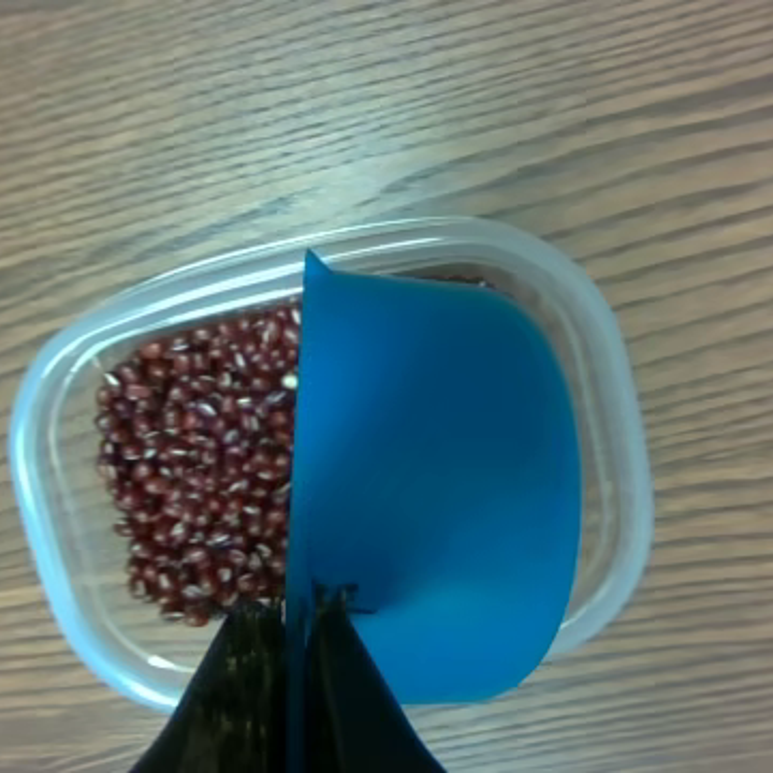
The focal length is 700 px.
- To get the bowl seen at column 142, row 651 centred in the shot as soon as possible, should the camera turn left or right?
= left
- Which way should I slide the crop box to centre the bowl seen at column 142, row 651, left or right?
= left
